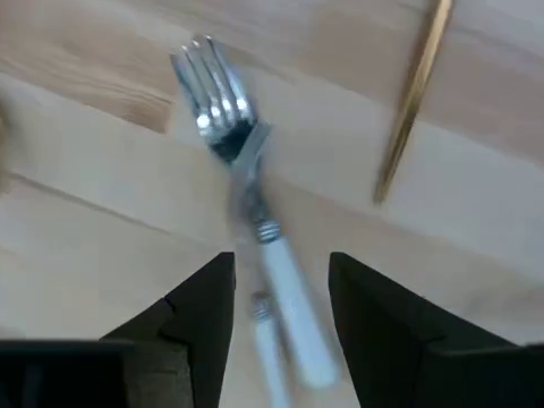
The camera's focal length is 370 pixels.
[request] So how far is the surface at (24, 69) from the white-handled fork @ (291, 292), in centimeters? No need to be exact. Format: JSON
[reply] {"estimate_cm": 16}
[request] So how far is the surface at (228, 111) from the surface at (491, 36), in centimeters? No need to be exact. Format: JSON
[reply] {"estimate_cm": 10}
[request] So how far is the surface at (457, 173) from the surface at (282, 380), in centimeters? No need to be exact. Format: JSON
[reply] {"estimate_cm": 13}
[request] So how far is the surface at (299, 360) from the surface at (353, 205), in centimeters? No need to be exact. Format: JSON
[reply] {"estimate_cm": 8}
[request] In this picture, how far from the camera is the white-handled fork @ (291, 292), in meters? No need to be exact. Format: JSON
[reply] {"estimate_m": 0.18}
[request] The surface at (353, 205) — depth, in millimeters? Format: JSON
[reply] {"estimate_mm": 162}
